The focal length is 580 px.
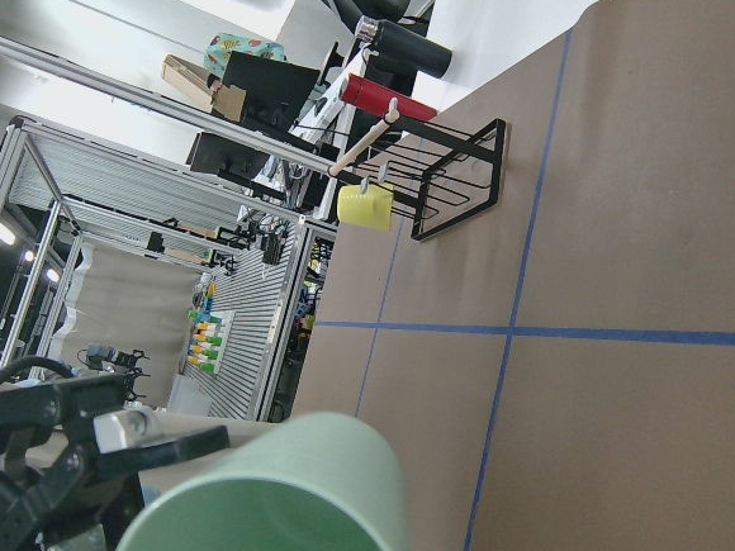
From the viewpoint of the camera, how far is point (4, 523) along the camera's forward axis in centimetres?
19.3

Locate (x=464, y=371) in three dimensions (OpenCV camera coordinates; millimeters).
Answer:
(125, 125, 759)

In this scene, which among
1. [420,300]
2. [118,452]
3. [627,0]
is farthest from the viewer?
[420,300]

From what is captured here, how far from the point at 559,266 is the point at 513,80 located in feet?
1.129

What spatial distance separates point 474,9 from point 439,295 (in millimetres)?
795

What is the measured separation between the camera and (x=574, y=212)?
64.5 cm

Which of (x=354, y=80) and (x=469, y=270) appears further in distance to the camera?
(x=354, y=80)

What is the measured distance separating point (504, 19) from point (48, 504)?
121.4 cm

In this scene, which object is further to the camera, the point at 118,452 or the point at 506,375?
the point at 506,375

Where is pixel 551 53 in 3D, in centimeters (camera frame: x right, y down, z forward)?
(24.4, -29.4, 77.9)

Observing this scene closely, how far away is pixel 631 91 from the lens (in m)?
0.615

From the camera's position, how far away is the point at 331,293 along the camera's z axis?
138.0 cm

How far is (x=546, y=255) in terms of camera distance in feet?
2.201

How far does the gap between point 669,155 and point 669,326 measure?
6.46 inches

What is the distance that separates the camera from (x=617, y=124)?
622 millimetres

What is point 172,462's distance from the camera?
17.6 centimetres

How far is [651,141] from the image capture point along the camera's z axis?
569mm

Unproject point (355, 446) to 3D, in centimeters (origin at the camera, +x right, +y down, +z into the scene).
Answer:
(-0.4, 5.5, 18.8)

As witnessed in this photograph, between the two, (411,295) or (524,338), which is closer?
(524,338)

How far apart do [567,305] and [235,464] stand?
0.519m

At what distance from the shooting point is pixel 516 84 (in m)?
0.841

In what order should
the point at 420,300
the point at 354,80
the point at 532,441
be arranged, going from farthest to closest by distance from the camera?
the point at 354,80, the point at 420,300, the point at 532,441

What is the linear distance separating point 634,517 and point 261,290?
6.456ft
